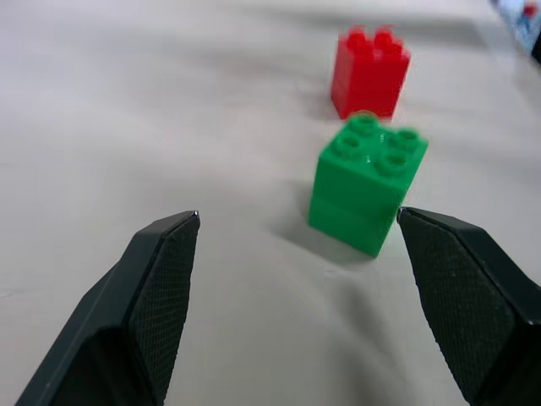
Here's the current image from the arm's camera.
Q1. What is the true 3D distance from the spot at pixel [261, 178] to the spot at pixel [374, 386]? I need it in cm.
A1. From the spot at pixel [261, 178] to the spot at pixel [374, 386] it is 9.4cm.

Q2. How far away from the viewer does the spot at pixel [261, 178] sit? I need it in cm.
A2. From where the picture was taken, the spot at pixel [261, 178] is about 15.5cm away.

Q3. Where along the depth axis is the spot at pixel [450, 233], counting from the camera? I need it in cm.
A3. Measured from the camera, the spot at pixel [450, 233] is 7.5cm away.

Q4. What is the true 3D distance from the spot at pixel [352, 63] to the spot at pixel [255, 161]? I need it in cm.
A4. As the crow flies, the spot at pixel [352, 63] to the spot at pixel [255, 161] is 6.9cm.

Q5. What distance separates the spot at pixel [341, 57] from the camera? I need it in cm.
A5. The image puts the spot at pixel [341, 57] at a depth of 18.0cm.

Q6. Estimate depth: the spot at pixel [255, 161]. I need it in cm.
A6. In this image, the depth of the spot at pixel [255, 161] is roughly 16.4cm.

